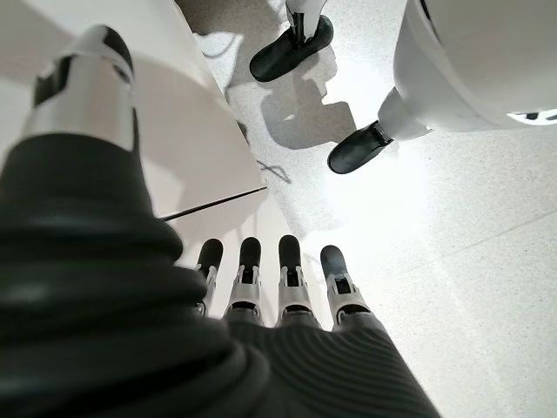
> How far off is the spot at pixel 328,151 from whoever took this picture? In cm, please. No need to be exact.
58 cm, roughly.
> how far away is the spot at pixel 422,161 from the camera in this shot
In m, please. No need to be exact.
It's roughly 0.56 m from the lens.
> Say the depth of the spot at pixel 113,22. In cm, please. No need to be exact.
The spot at pixel 113,22 sits about 24 cm away.
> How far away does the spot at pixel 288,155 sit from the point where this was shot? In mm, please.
I'd say 590 mm.
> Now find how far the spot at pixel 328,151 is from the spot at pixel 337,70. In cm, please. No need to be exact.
Roughly 17 cm.
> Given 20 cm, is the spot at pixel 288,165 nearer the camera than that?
no
